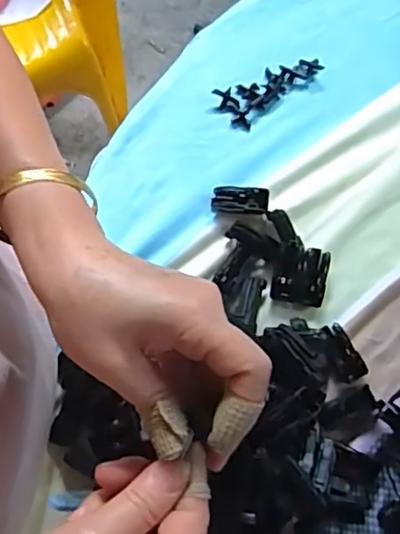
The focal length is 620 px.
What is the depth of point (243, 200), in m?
0.51
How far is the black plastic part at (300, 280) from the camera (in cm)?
49.8
